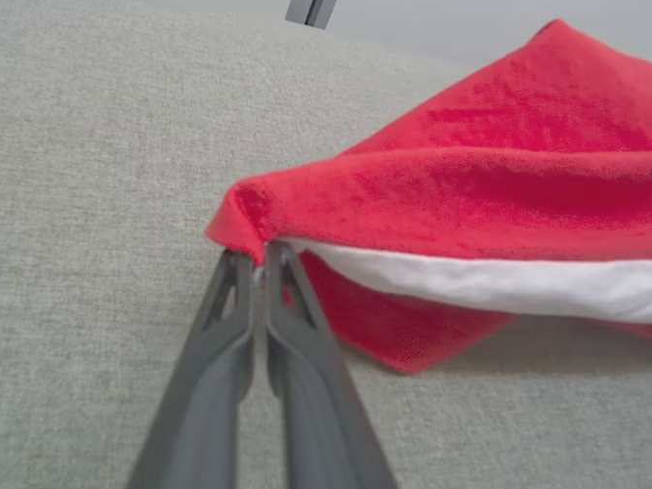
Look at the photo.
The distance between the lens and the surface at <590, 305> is 14.5 cm.
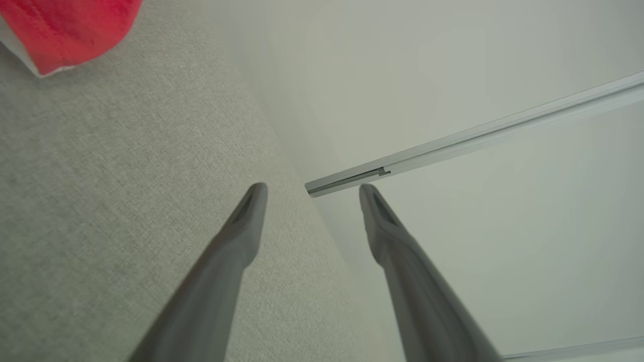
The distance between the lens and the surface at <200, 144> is 22.4 cm.
